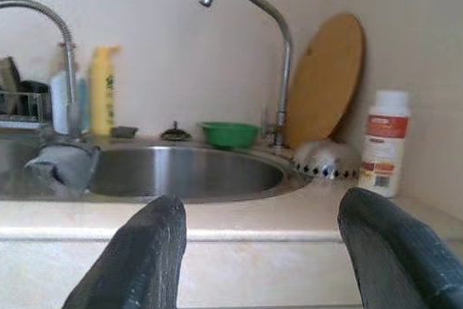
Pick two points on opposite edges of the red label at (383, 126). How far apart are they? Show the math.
True size ~ 4.5 cm
Edge pixels: (369, 125), (407, 128)
Size in pixels = sqrt((407 - 369)**2 + (128 - 125)**2) = 38 px
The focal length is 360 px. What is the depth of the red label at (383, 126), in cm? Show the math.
Distance from the camera = focal length * true size / size in pixels = 360 * 4.5 / 38 = 42.6 cm
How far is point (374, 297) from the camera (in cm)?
8.0
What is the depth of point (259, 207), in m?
0.40
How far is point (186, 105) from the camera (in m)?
0.88
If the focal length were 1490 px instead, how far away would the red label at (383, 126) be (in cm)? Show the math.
Distance from the camera = focal length * true size / size in pixels = 1490 * 4.5 / 38 = 176.4 cm
